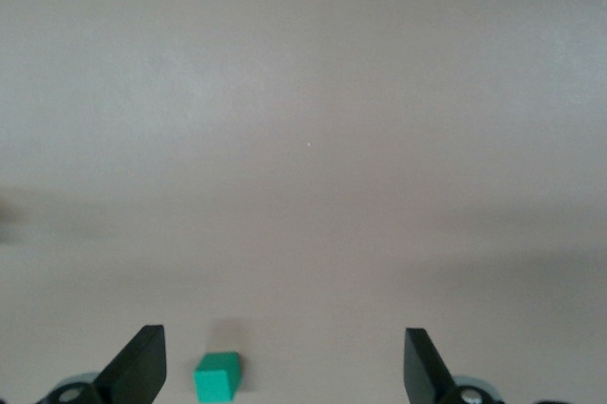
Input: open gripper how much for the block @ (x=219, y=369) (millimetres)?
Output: 66 mm
